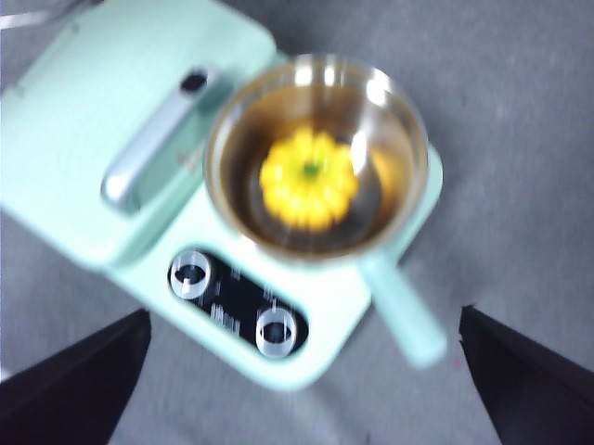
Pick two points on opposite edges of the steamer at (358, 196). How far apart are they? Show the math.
True span ≈ 12.7 cm
Endpoints: (306, 267), (419, 115)
Span in pixels = √((419 − 306)² + (267 − 115)²) = 189 px
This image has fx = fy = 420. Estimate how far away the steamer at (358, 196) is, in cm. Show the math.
Distance = focal length × true span / span in pixels = 420 × 12.7 / 189 = 28.2 cm
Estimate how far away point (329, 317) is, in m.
0.353
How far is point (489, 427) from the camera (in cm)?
38.5
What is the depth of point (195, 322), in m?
0.353
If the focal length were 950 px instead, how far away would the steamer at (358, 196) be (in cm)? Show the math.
Distance = focal length × true span / span in pixels = 950 × 12.7 / 189 = 63.8 cm
